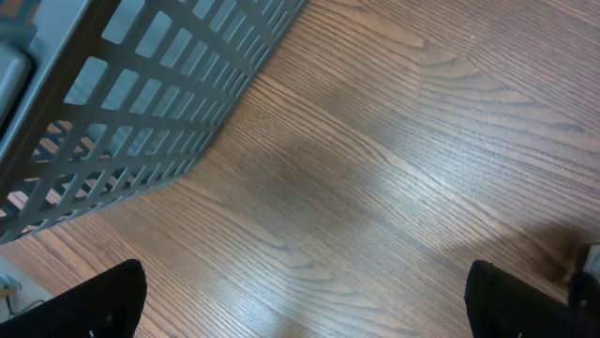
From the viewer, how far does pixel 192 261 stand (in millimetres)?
394

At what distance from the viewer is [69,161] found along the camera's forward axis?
0.17m

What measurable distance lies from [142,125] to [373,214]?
0.835 ft

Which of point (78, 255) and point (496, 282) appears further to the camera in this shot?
point (78, 255)

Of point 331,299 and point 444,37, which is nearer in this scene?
point 444,37

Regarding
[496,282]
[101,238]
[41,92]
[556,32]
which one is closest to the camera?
[496,282]

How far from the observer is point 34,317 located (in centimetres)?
6.2

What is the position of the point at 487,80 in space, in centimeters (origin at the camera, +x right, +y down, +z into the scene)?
(20.2, -9.8, 32.8)

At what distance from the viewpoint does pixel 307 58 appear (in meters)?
0.36

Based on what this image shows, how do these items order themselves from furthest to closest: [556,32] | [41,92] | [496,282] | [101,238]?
[101,238] > [556,32] > [41,92] > [496,282]

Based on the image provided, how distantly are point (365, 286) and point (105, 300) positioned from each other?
324 millimetres

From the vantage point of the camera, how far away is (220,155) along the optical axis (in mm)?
382

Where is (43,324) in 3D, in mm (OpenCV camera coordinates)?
(-52, 31, 61)

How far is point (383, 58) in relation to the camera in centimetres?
34.5

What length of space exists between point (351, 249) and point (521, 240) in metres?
0.18

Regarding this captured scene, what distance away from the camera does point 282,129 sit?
0.37 meters

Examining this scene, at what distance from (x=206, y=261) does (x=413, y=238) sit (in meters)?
0.26

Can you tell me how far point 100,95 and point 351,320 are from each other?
0.34 meters

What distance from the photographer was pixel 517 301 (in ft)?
0.24

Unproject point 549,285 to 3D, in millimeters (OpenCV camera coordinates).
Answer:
(268, 124, 324)

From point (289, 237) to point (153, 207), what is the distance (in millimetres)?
186

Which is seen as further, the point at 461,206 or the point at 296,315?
the point at 296,315

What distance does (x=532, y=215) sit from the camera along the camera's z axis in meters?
0.33
